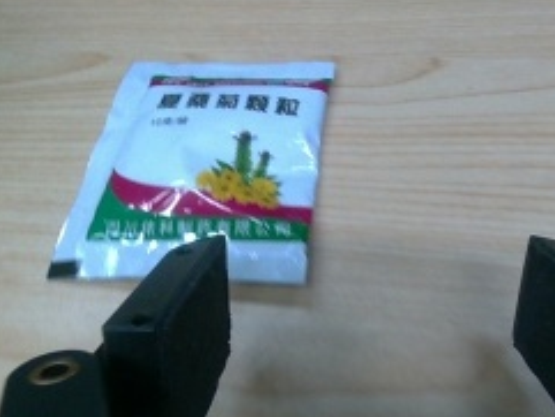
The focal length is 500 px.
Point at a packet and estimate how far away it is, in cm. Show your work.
Position in the image: (203, 164)
Edges: (88, 168), (316, 173)
Size in the image = √((316 − 88)² + (173 − 168)²) = 228 px
Actual size ≈ 6.9 cm
Distance from the camera = focal length × actual size / size in the image = 500 × 6.9 / 228 = 15.1 cm
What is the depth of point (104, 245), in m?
0.133
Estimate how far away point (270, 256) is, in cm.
12.8
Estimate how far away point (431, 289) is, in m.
0.123
